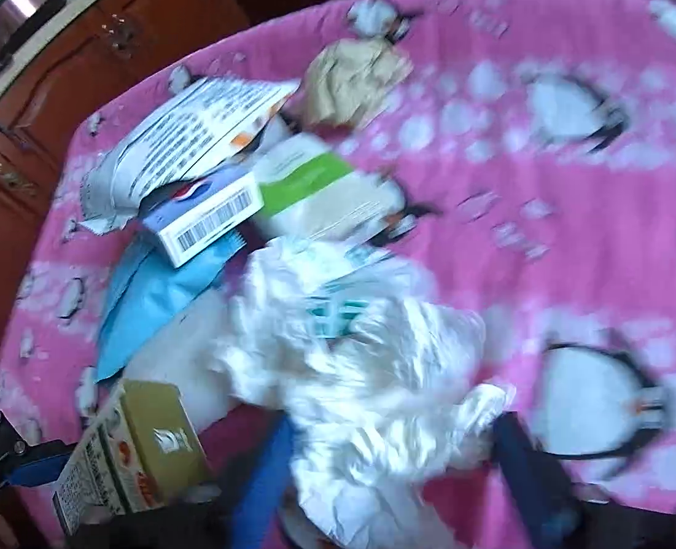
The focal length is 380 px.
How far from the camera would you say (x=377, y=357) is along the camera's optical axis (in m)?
0.106

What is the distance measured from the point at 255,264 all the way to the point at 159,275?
0.167 ft

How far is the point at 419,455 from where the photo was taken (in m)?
0.095

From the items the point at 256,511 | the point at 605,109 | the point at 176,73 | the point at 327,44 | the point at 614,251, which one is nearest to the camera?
the point at 256,511

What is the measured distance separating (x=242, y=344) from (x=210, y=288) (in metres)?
0.037

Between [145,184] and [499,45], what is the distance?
7.58 inches

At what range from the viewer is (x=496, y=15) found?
17.1cm

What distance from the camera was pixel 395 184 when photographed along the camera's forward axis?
0.599 ft

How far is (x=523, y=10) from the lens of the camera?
0.534 ft

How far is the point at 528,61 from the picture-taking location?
0.166 m

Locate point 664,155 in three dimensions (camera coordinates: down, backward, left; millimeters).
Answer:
(-64, -124, -150)

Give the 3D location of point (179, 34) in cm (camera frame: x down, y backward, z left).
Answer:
(-70.6, -87.5, 48.1)

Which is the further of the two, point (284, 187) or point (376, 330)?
point (284, 187)

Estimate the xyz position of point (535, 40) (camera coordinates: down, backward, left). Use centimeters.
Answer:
(-13.7, -16.2, -10.3)

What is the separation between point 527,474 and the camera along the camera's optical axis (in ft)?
0.227

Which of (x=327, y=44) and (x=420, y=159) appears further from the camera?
(x=327, y=44)

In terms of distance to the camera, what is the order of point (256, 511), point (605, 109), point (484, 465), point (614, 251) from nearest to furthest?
1. point (256, 511)
2. point (484, 465)
3. point (614, 251)
4. point (605, 109)

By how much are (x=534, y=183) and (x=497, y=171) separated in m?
0.019

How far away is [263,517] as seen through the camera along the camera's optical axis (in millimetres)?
76

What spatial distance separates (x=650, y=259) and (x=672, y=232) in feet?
0.066

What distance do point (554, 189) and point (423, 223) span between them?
0.062 meters

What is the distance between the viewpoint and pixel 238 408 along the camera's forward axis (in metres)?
0.150
